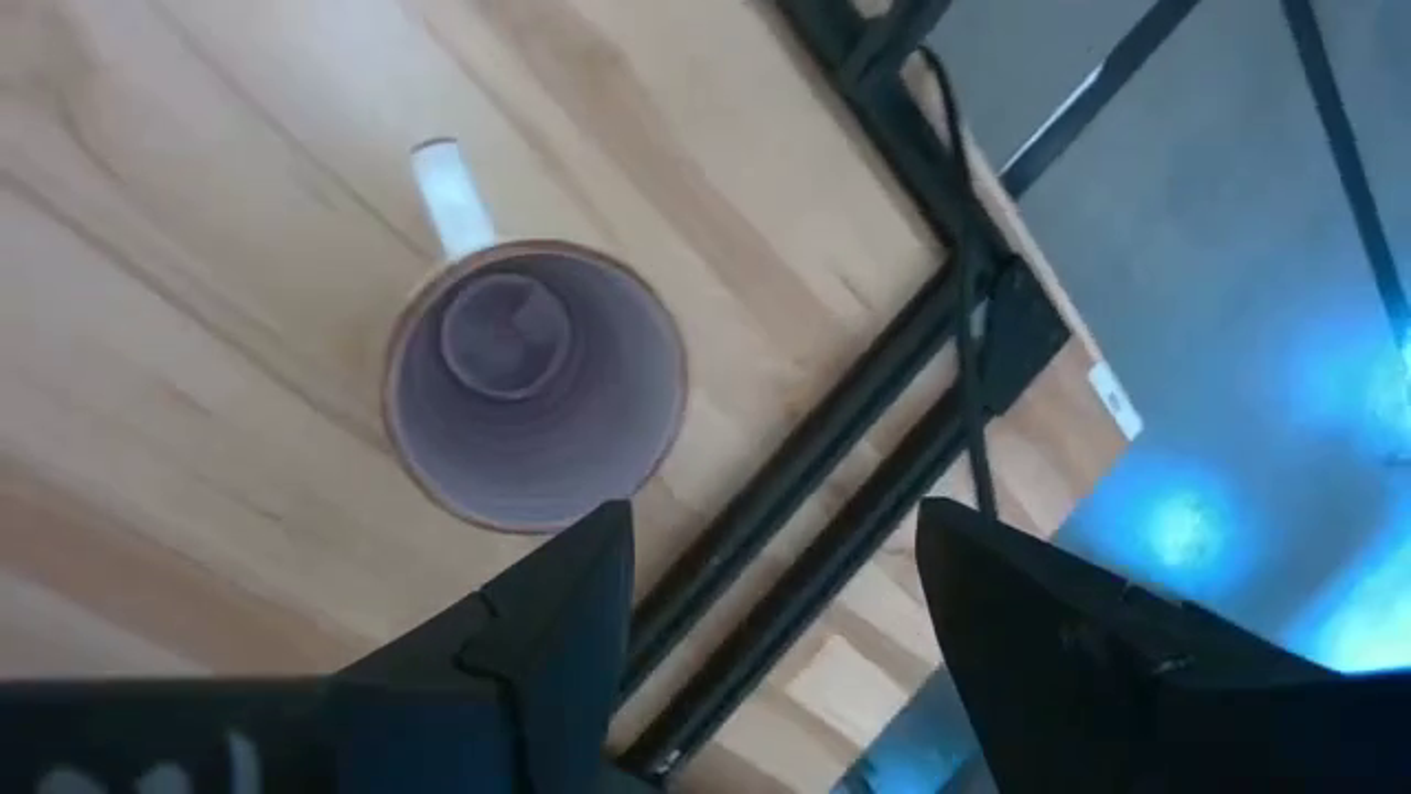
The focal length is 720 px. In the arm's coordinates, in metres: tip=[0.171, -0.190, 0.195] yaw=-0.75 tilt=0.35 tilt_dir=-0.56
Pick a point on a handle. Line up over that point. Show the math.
Handle: pixel (453, 201)
Going straight down, the gripper lands at: (568, 312)
Gap right in the image ≈ -0.041 m
Gap up in the image ≈ 0.045 m
Image right, in the arm's axes = (cos(yaw), sin(yaw)) = (cos(-0.75), sin(-0.75)) = (0.732, -0.682)
Image up, in the arm's axes = (-sin(yaw), cos(yaw)) = (0.682, 0.732)
Move = gap right · image right + gap up · image up = -0.041 · (0.732, -0.682) + 0.045 · (0.682, 0.732) = (0.001, 0.061) m
Goal = tip + move = (0.171, -0.190) + (0.001, 0.061) = (0.172, -0.129) m
Distance to move = √(0.001² + 0.061²) = 0.061 m
Lined up to begin with (within 0.02 m)? 0.061 ≥ 0.02, so no
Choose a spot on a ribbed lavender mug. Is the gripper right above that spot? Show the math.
Ribbed lavender mug: pixel (536, 356)
Going straight down, the gripper lands at: (568, 312)
Gap right in the image ≈ -0.013 m
Gap up in the image ≈ -0.018 m
Image right, in the arm's axes = (cos(yaw), sin(yaw)) = (cos(-0.75), sin(-0.75)) = (0.732, -0.682)
Image up, in the arm's axes = (-sin(yaw), cos(yaw)) = (0.682, 0.732)
Move = gap right · image right + gap up · image up = -0.013 · (0.732, -0.682) + (-0.018) · (0.682, 0.732) = (-0.022, -0.004) m
Goal = tip + move = (0.171, -0.190) + (-0.022, -0.004) = (0.149, -0.194) m
Distance to move = √((-0.022)² + (-0.004)²) = 0.022 m
Lined up (within 0.02 m)? 0.022 ≥ 0.02, so no
